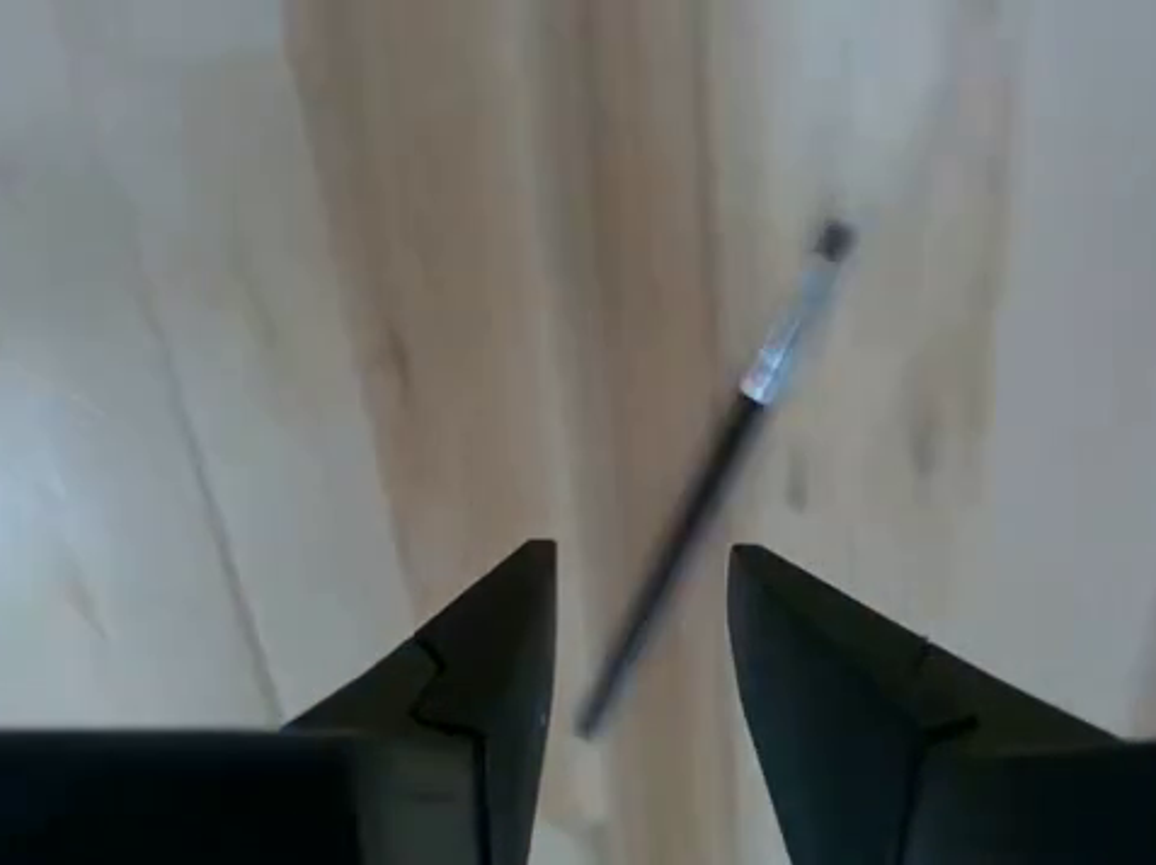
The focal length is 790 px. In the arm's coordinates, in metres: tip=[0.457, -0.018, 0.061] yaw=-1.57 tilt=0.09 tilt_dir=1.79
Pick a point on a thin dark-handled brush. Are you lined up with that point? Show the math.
Thin dark-handled brush: at (728, 437)
Going straight down, the gripper lands at: (647, 419)
Error right in the picture: about 0.018 m
Error up in the picture: about -0.003 m
Picture right, in the arm's axes = (cos(yaw), sin(yaw)) = (cos(-1.57), sin(-1.57)) = (0.001, -1.000)
Picture up, in the arm's axes = (-sin(yaw), cos(yaw)) = (1.000, 0.001)
Move = error right * picture right + error up * picture up = 0.018 * (0.001, -1.000) + (-0.003) * (1.000, 0.001) = (-0.003, -0.018) m
New position = tip + move = (0.457, -0.018) + (-0.003, -0.018) = (0.454, -0.036) m
Distance to move = sqrt((-0.003)^2 + (-0.018)^2) = 0.018 m
Lined up (within 0.02 m)? 0.018 < 0.02, so yes
